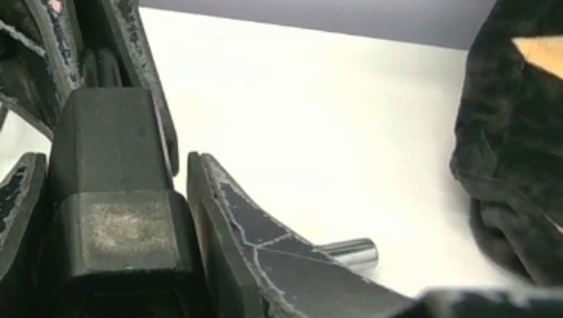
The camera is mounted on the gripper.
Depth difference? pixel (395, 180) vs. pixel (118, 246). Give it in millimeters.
roughly 498 mm
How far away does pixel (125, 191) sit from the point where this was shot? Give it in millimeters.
roughly 105 mm
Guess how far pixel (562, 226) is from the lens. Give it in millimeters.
roughly 532 mm
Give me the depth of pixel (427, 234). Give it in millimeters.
roughly 557 mm
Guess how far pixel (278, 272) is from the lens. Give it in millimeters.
roughly 85 mm
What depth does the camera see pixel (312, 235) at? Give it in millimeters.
roughly 526 mm
